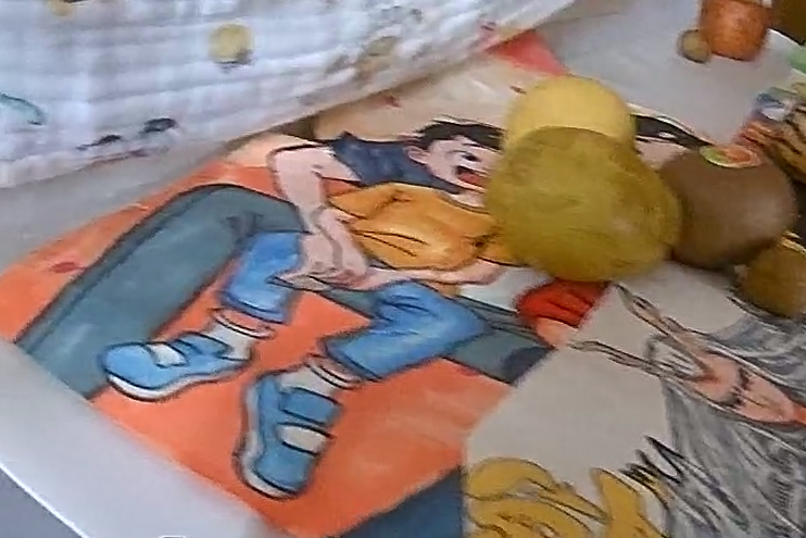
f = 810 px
If both were equally far from the lens, would the small round fruit at (779, 280) block less of the view behind it than the yellow fruit at (574, 202)? yes
If someone at the camera is told to take the leftmost of the two, which do they pick, the small round fruit at (779, 280) or the yellow fruit at (574, 202)? the yellow fruit
Which word should go in the gap of 'in real life, the yellow fruit at (574, 202) is ___ than the small round fruit at (779, 280)', smaller or bigger? bigger
From the camera's viewpoint, should the yellow fruit at (574, 202) be moved right or left to close the sideways gap to the small round fruit at (779, 280)? right
